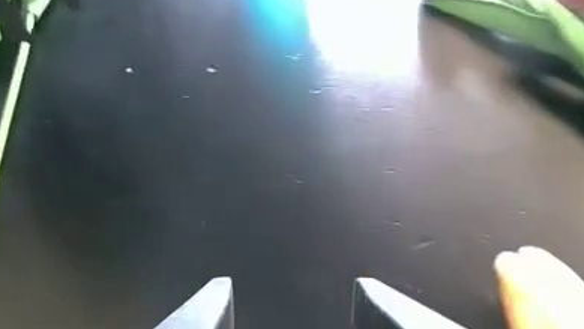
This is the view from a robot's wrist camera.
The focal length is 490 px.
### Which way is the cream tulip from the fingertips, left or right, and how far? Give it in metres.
right 0.088 meters

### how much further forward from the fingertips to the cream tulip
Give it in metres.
0.043 meters

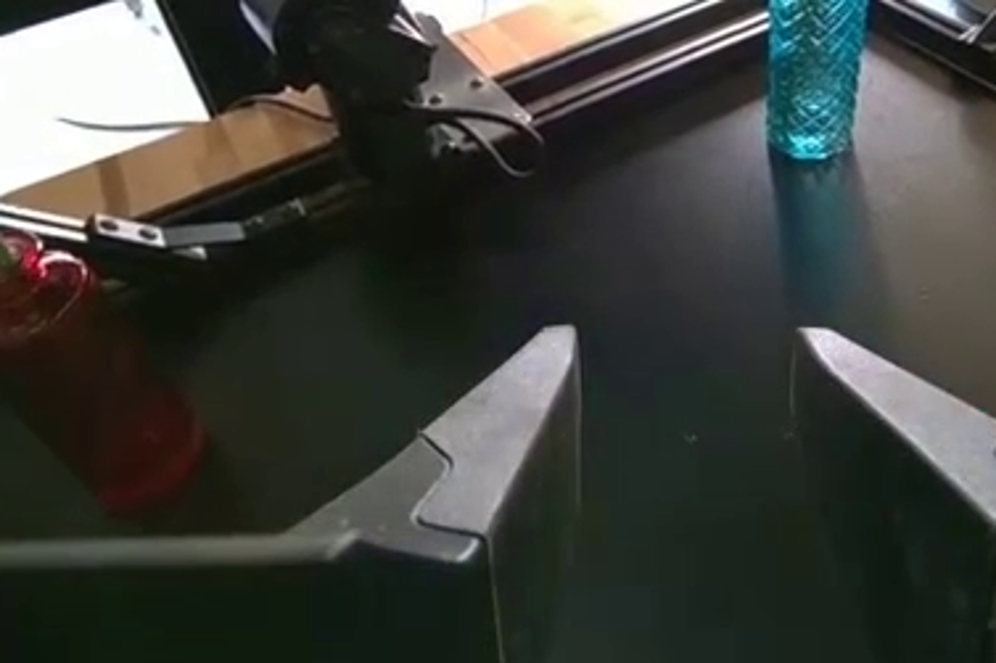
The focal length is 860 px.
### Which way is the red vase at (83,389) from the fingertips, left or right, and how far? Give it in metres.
left 0.227 meters

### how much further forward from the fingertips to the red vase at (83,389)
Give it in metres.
0.197 meters

